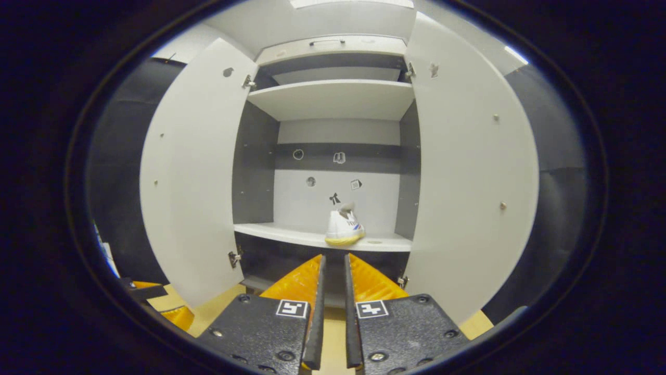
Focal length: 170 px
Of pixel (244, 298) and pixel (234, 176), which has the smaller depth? pixel (244, 298)
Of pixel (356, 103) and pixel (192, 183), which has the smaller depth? pixel (192, 183)
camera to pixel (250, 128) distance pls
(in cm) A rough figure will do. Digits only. 45
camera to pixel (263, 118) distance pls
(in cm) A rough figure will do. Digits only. 51
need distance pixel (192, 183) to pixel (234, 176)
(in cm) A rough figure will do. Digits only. 16
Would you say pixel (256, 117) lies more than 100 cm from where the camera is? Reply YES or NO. NO
